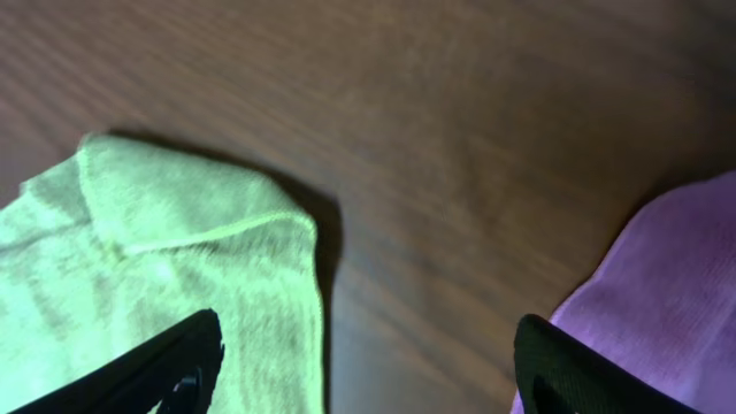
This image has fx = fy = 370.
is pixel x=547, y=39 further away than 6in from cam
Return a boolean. True
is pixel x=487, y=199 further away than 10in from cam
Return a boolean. False
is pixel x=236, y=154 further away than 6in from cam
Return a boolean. True
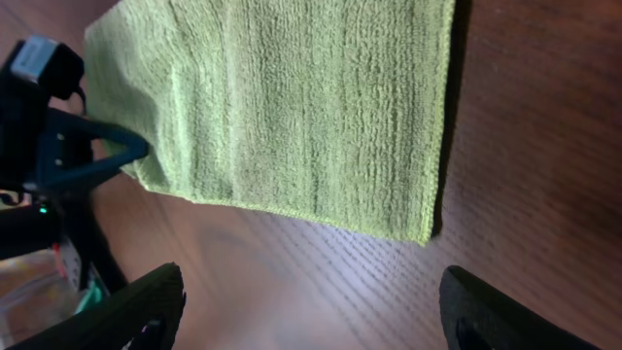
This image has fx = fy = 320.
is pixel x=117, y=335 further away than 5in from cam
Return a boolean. False
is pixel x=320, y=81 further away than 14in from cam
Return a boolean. False
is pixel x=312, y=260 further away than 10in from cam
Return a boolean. False
